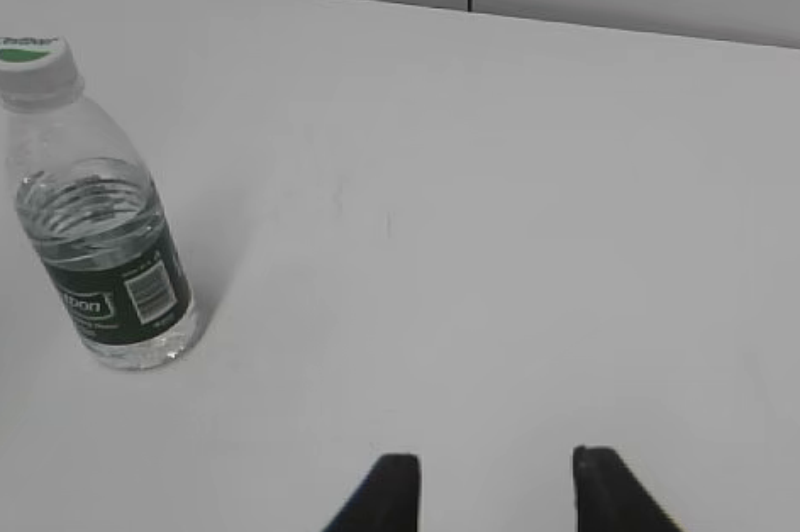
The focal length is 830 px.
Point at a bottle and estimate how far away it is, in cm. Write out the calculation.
Position in the image: (107, 256)
Edges: (21, 38), (153, 368)
Size in pixels = sqrt((153 - 21)^2 + (368 - 38)^2) = 355 px
Actual size ≈ 16.3 cm
Distance = focal length * actual size / size in pixels = 830 * 16.3 / 355 = 38.1 cm
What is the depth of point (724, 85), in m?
0.637
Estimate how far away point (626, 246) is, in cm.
51.4
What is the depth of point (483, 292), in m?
0.482
